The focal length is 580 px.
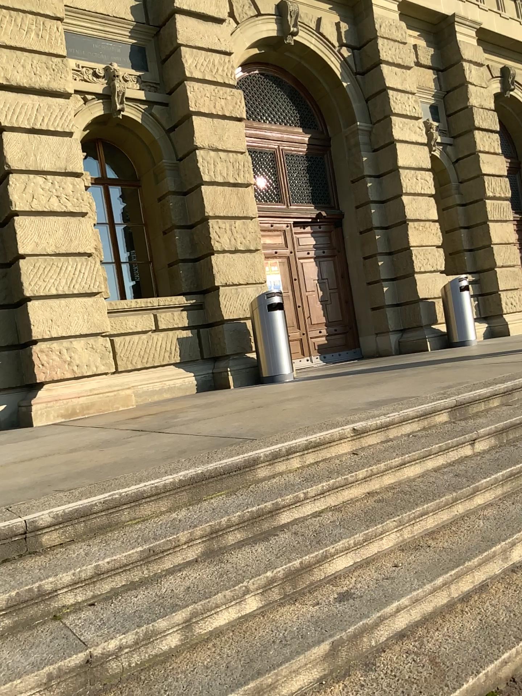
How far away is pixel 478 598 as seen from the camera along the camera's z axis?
85.8 inches

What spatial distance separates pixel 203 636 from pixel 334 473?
46.0 inches

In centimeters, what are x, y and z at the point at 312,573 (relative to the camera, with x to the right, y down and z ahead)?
(20, 90, 222)

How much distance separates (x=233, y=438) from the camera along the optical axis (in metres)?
3.23

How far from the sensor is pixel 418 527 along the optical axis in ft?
8.20

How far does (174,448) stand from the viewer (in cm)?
308

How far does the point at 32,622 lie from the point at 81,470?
3.14 feet

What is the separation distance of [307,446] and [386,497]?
56cm

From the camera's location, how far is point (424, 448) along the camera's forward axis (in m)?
3.27

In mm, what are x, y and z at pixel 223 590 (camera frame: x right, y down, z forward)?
(-128, 868, 2008)

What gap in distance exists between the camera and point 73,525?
90.7 inches

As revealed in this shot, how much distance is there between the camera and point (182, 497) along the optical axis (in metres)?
2.55

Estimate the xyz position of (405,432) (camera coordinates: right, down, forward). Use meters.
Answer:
(0.86, 0.54, 3.42)

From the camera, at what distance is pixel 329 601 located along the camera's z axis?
2.05 meters

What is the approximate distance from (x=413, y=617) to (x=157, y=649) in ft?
2.98

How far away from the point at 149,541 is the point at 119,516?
21 cm

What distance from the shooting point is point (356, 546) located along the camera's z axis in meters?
2.36
